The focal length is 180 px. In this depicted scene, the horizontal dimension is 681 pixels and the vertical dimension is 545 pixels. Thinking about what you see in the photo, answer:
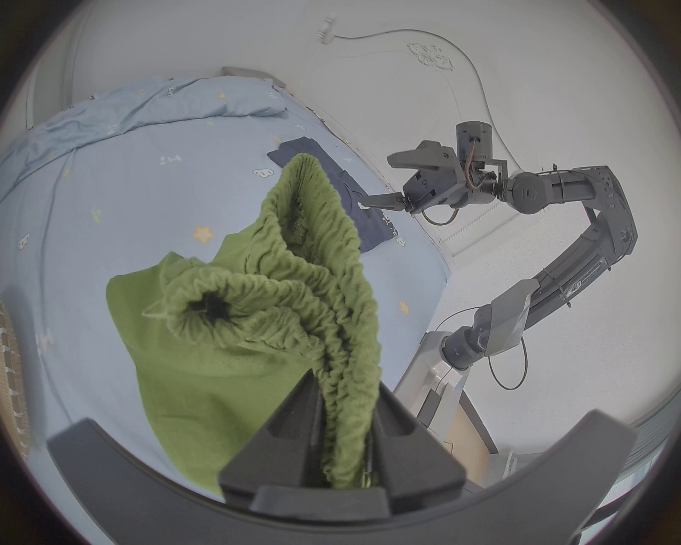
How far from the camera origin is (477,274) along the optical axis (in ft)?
2.12

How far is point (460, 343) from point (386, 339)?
16.1cm

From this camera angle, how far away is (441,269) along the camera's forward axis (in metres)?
0.63

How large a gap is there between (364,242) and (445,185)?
25.9cm

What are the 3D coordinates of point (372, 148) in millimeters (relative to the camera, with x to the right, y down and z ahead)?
(149, -575, 743)

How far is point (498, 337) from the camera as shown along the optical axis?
0.847ft

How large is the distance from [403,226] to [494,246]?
14.58 inches

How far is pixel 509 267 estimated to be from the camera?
0.55 metres

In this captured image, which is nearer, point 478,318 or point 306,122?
point 478,318

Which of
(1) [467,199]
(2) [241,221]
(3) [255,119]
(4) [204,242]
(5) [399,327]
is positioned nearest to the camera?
(1) [467,199]

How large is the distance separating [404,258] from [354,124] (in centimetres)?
71.7

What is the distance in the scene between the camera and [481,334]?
0.29 m

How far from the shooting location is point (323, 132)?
710mm

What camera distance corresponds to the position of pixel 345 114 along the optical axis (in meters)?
0.74

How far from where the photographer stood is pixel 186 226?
0.828 ft

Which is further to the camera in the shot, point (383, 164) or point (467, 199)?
point (383, 164)

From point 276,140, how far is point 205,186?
33.1 centimetres

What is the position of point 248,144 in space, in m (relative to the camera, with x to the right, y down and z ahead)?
(-0.264, -0.366, 0.427)

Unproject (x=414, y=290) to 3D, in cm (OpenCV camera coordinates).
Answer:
(20.6, 4.7, 49.0)

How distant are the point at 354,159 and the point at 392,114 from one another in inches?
10.46

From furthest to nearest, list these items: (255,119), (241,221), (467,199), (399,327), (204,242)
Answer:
(255,119) → (399,327) → (241,221) → (204,242) → (467,199)

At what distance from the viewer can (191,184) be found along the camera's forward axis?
11.32 inches

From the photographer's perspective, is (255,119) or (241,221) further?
(255,119)
